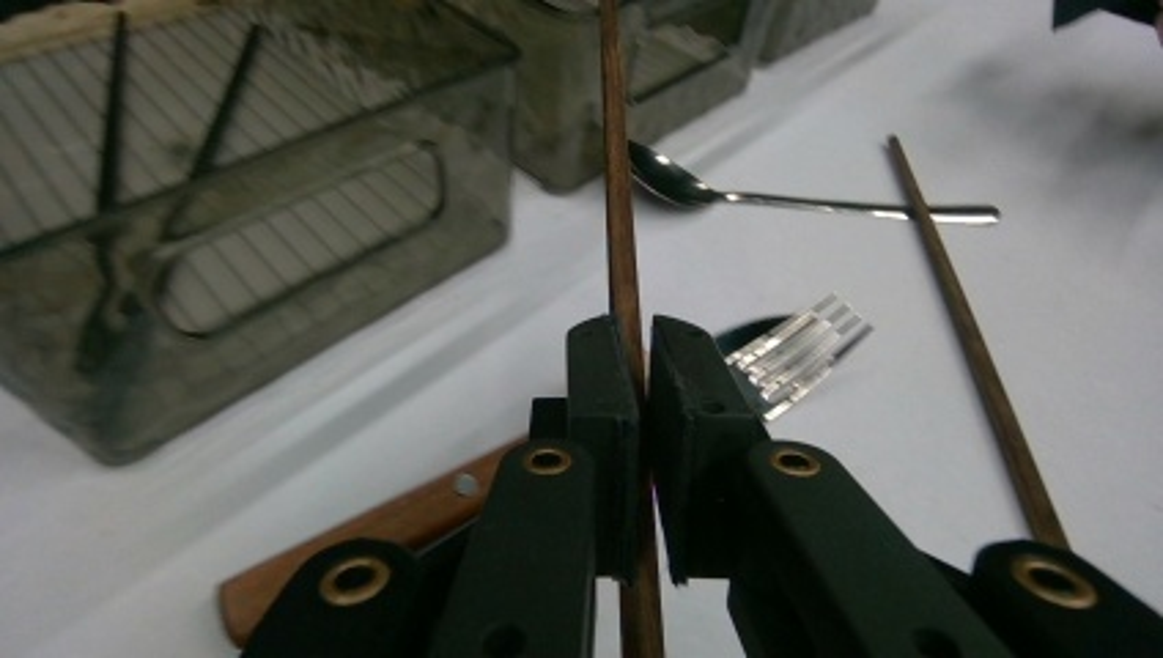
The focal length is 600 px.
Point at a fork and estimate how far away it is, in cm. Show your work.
Location: (785, 363)
Edge pixels: (783, 321), (820, 379)
Size in pixels = √((820 - 783)² + (379 - 321)²) = 69 px
Physical size ≈ 2.5 cm
Distance from the camera = focal length · physical size / size in pixels = 600 · 2.5 / 69 = 21.7 cm
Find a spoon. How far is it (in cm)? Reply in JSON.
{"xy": [676, 185], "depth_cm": 25.3}
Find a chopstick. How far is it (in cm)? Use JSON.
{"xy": [1032, 492], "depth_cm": 18.7}
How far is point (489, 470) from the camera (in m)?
0.17
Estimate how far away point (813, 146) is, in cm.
30.1
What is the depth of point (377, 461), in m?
0.17
